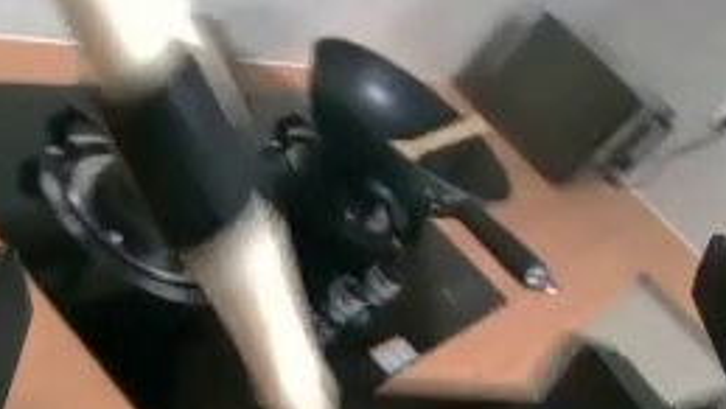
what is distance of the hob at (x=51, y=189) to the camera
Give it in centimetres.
Roughly 74.0 cm
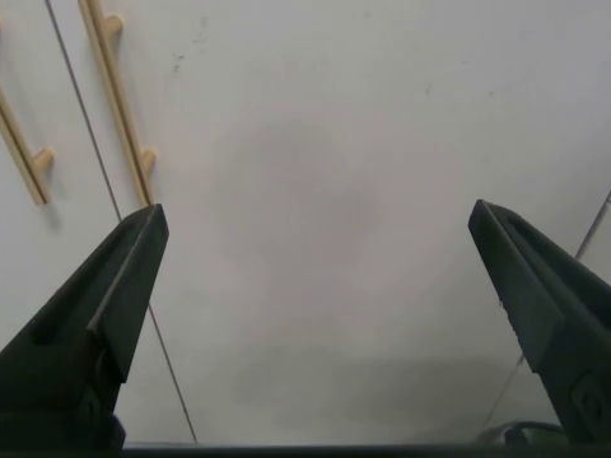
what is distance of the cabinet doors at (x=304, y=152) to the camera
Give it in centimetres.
Roughly 29.1 cm
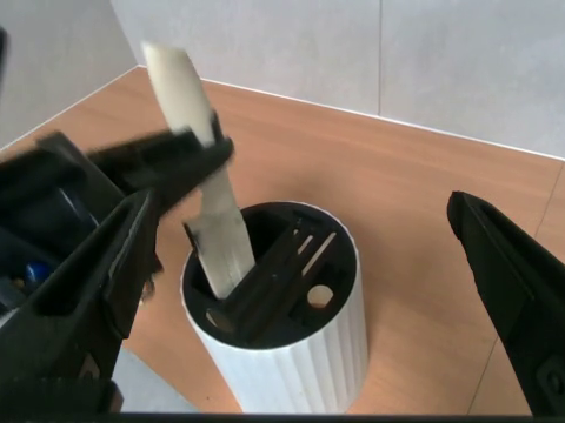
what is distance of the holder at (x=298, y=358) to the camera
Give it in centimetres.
Roughly 28.6 cm
